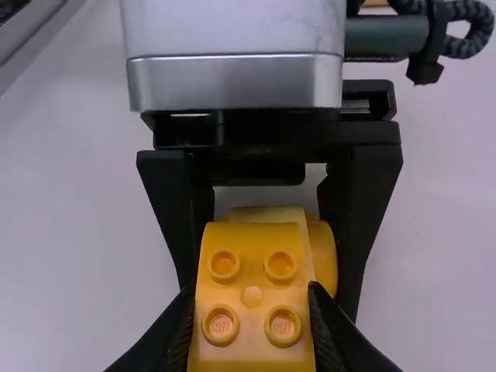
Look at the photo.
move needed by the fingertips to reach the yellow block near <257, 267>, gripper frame 0.2 centimetres to the right, 1.3 centimetres up and 0.0 centimetres forward
